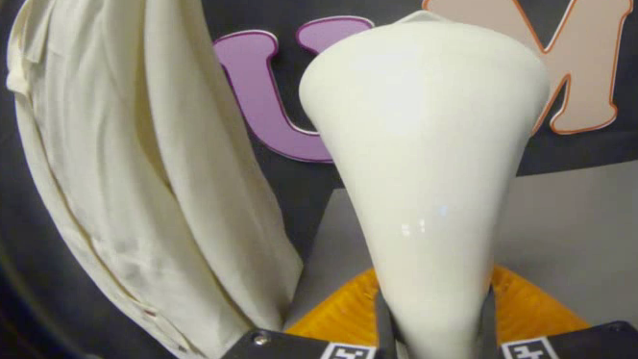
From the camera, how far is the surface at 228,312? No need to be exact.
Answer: Approximately 9 in.
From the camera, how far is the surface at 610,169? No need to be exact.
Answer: Approximately 12 in.
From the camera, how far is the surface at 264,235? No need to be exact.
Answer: Approximately 10 in.
